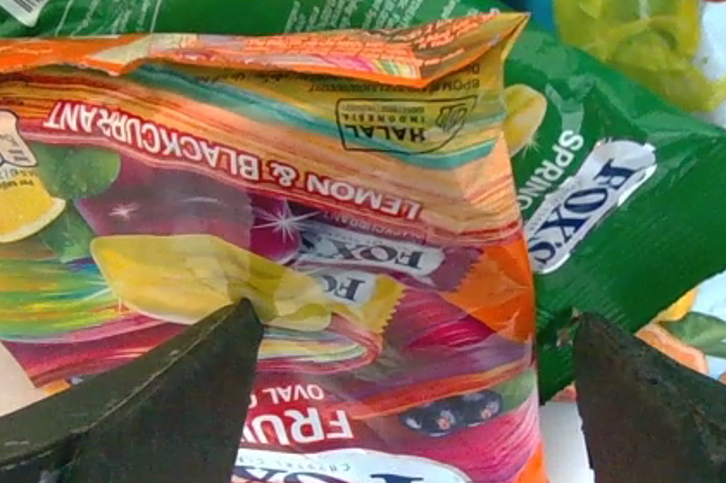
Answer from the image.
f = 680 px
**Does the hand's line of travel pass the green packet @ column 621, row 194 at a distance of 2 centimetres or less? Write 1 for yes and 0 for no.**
0

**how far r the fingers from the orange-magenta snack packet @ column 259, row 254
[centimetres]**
3.8

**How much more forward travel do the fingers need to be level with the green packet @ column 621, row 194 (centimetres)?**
0.8

